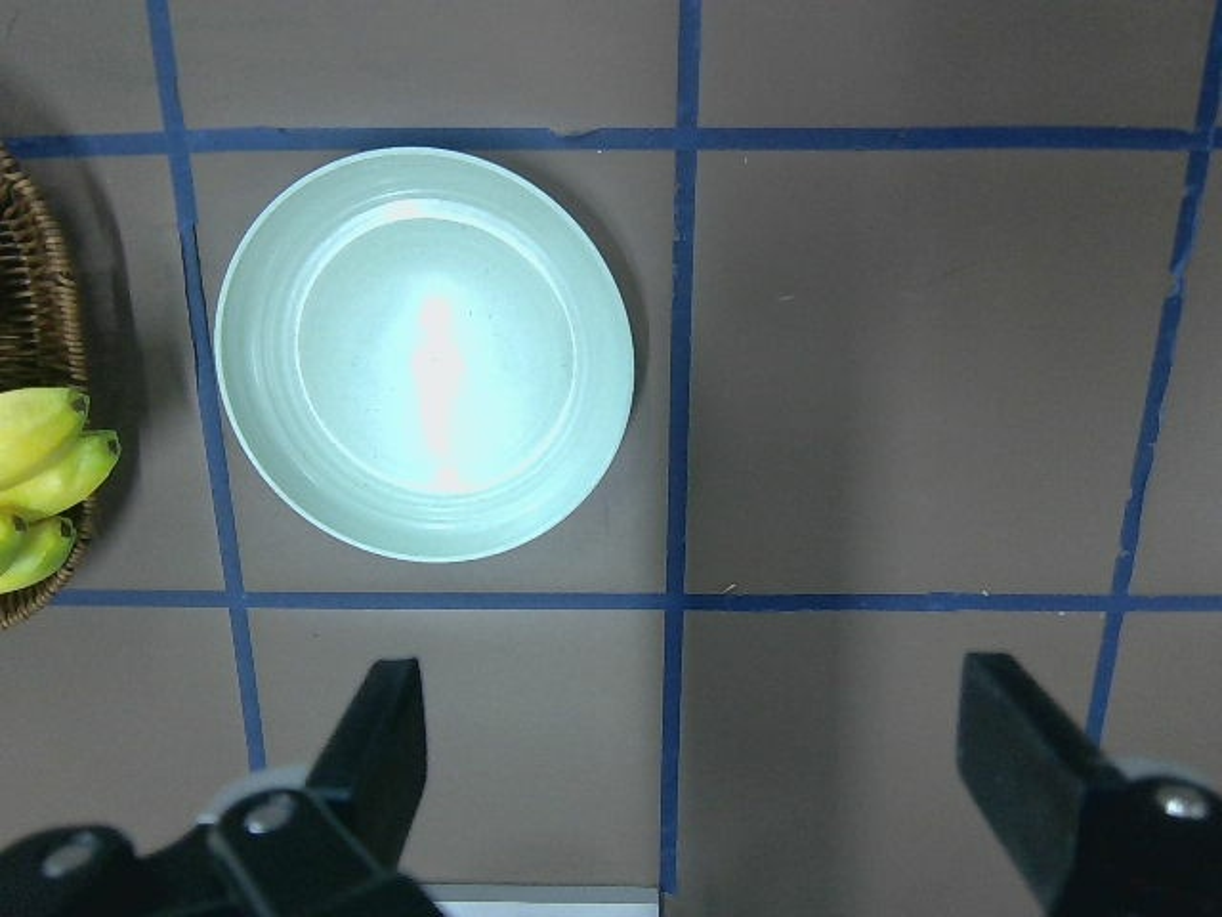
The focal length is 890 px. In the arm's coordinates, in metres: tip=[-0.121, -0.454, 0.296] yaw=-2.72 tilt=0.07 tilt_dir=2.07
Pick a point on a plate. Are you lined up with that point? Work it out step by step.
Plate: at (422, 333)
Where the gripper would land: (659, 369)
Offset right in the picture ≈ -0.115 m
Offset up in the picture ≈ 0.021 m
Picture right, in the arm's axes = (cos(yaw), sin(yaw)) = (cos(-2.72), sin(-2.72)) = (-0.912, -0.409)
Picture up, in the arm's axes = (-sin(yaw), cos(yaw)) = (0.409, -0.912)
Move = offset right × picture right + offset up × picture up = -0.115 × (-0.912, -0.409) + 0.021 × (0.409, -0.912) = (0.113, 0.028) m
New position = tip + move = (-0.121, -0.454) + (0.113, 0.028) = (-0.008, -0.426) m
Length of the move = √(0.113² + 0.028²) = 0.116 m
Lined up (within 0.02 m)? 0.116 ≥ 0.02, so no
